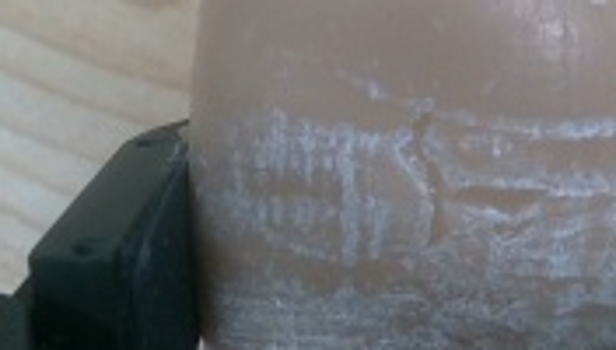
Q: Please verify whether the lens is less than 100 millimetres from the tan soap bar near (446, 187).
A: Yes
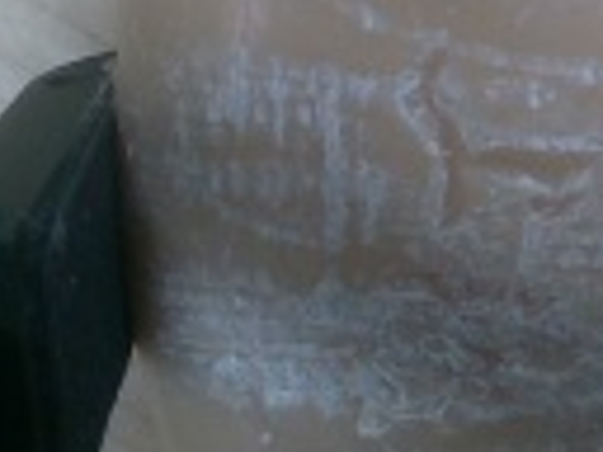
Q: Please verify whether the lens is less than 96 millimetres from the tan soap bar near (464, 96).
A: Yes
